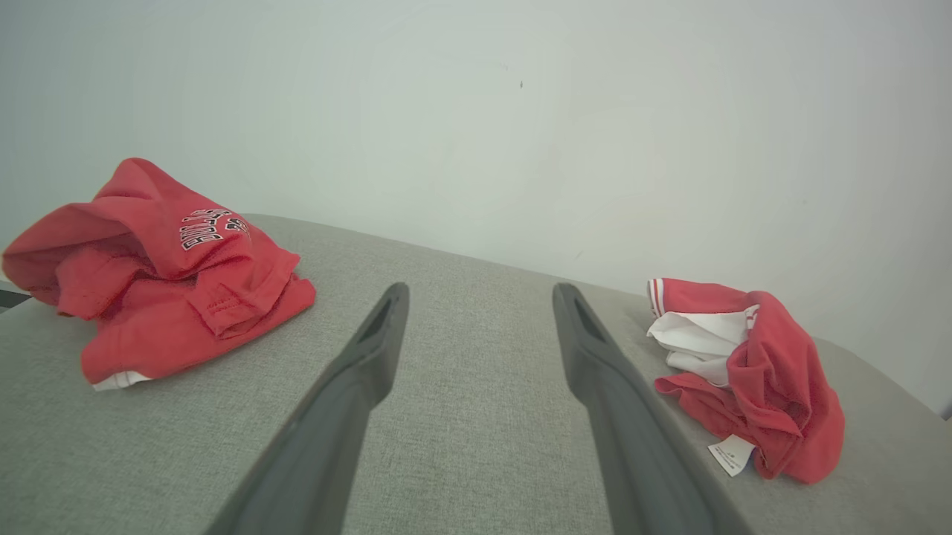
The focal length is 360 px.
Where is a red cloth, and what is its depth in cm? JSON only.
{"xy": [778, 409], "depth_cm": 25.9}
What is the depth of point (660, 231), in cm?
65.1
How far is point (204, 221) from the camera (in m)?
0.28
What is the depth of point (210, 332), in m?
0.24
